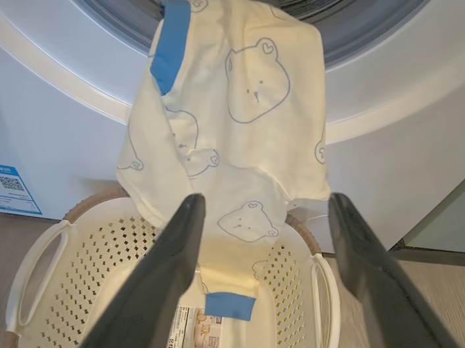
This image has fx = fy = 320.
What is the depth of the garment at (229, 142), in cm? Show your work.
Actual size ≈ 19.3 cm
Opposite edges: (131, 112), (325, 171)
Apparent size = √((325 - 131)² + (171 - 112)²) = 203 px
Distance = focal length · actual size / apparent size = 320 · 19.3 / 203 = 30.4 cm
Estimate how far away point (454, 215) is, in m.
0.431
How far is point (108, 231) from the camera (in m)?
0.410
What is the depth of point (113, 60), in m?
0.294
